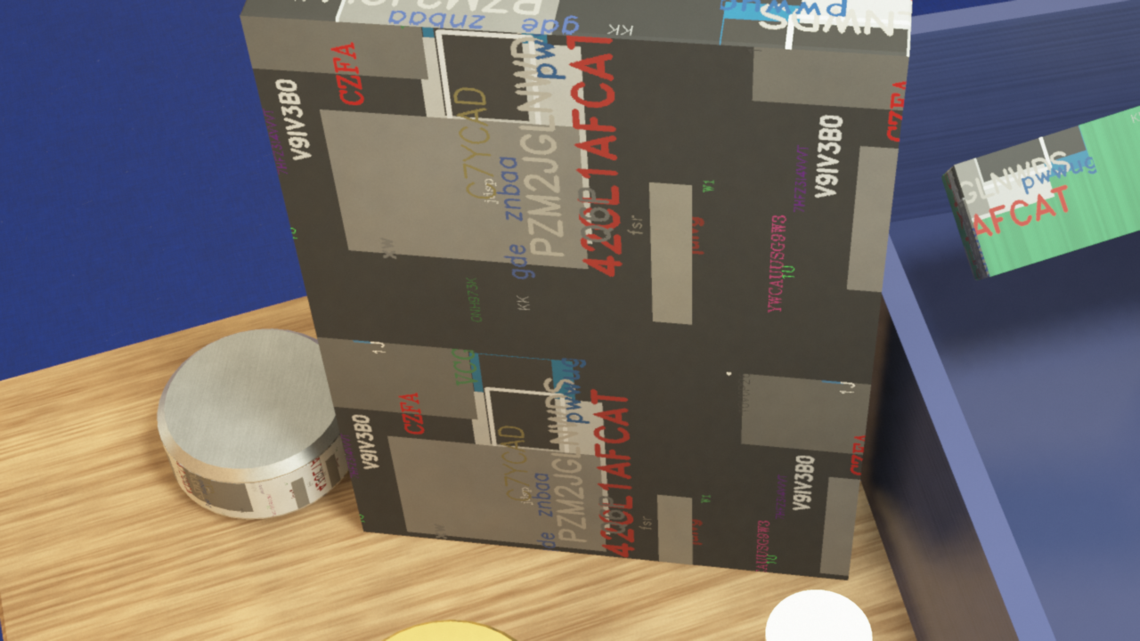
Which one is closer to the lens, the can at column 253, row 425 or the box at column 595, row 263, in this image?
the box

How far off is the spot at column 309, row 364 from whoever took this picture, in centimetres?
79.6 cm

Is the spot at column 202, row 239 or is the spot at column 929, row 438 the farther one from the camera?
the spot at column 202, row 239

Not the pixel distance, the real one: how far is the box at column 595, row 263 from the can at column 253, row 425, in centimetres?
21.7 cm

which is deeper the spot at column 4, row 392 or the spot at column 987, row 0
the spot at column 987, row 0

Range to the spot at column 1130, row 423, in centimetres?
79.2 cm

